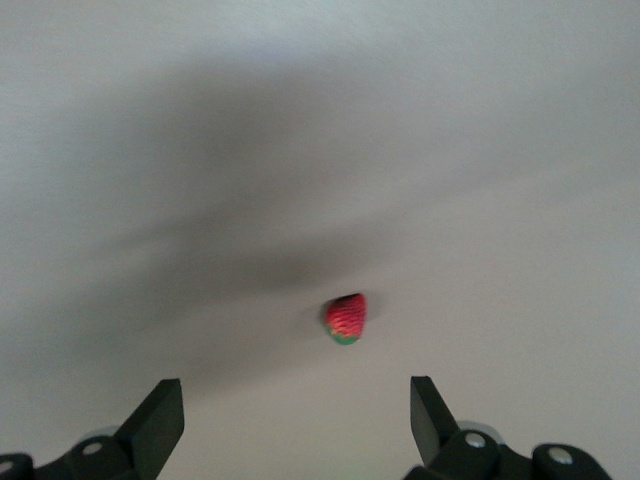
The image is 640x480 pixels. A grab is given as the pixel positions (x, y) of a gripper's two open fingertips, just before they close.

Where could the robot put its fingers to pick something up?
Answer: [[312, 321], [378, 306]]

